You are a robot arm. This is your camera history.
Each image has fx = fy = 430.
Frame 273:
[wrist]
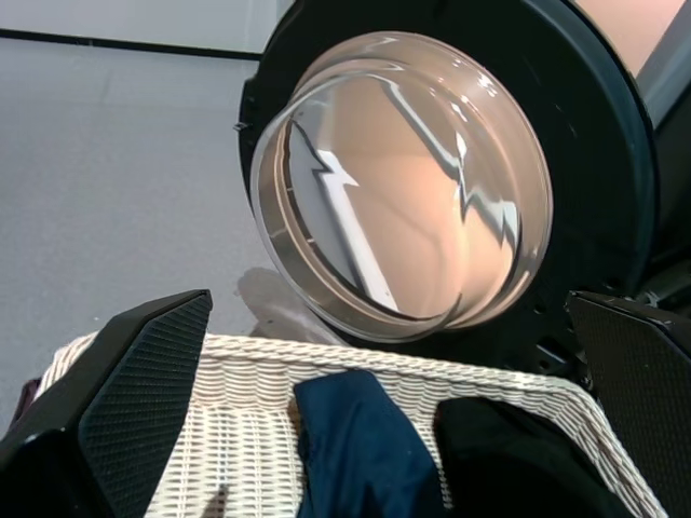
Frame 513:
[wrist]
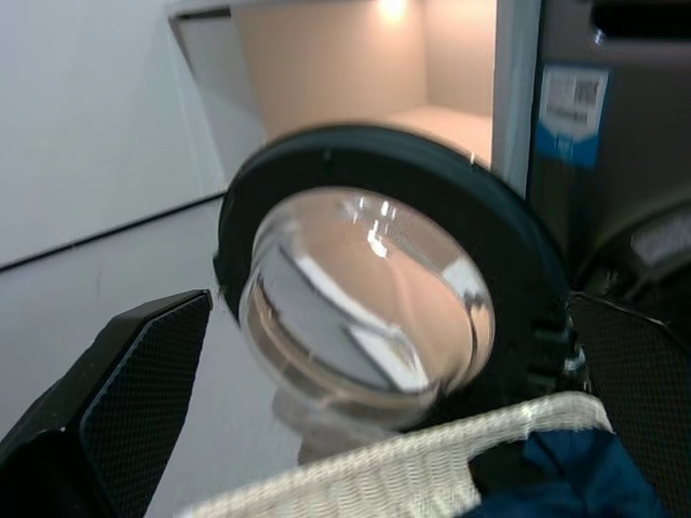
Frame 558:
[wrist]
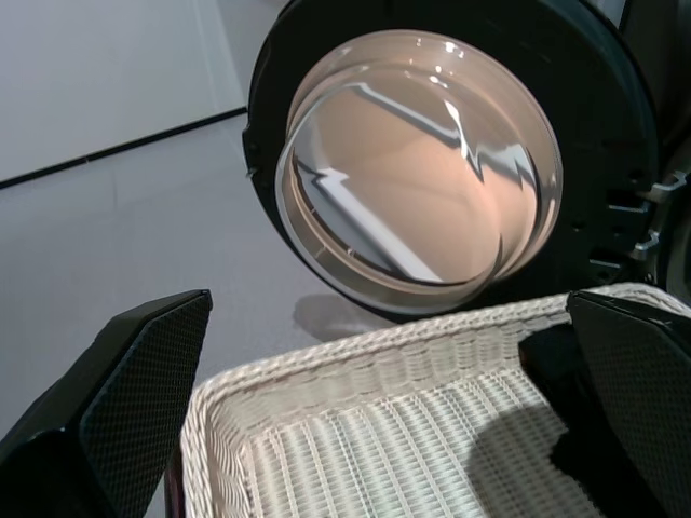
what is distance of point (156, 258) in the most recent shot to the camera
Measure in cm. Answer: 109.0
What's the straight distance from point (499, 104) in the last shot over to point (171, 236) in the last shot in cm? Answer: 101.9
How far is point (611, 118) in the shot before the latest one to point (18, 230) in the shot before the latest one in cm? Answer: 182.0
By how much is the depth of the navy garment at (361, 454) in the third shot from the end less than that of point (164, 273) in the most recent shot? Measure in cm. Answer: 75.9
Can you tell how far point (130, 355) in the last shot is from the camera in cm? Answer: 7.4
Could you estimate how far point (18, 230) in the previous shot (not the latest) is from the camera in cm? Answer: 151.2
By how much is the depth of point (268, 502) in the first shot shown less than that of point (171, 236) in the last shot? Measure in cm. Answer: 86.7
